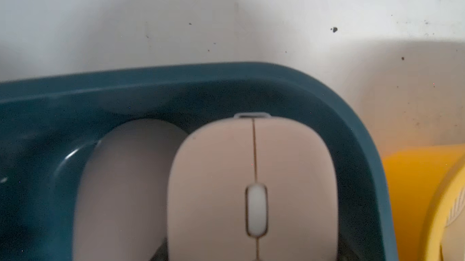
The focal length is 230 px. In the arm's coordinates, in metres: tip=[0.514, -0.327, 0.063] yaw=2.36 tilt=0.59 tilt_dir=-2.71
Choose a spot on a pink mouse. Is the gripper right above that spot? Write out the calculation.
Pink mouse: pixel (252, 211)
Going straight down, the gripper lands at: (254, 240)
Gap right in the image ≈ -0.006 m
Gap up in the image ≈ 0.019 m
Image right, in the arm's axes = (cos(yaw), sin(yaw)) = (cos(2.36), sin(2.36)) = (-0.710, 0.704)
Image up, in the arm's axes = (-sin(yaw), cos(yaw)) = (-0.704, -0.710)
Move = gap right × image right + gap up × image up = -0.006 × (-0.710, 0.704) + 0.019 × (-0.704, -0.710) = (-0.009, -0.018) m
New position = tip + move = (0.514, -0.327) + (-0.009, -0.018) = (0.505, -0.345) m
Distance to move = √((-0.009)² + (-0.018)²) = 0.02012 m
Lined up (within 0.02 m)? 0.02012 ≥ 0.02, so no
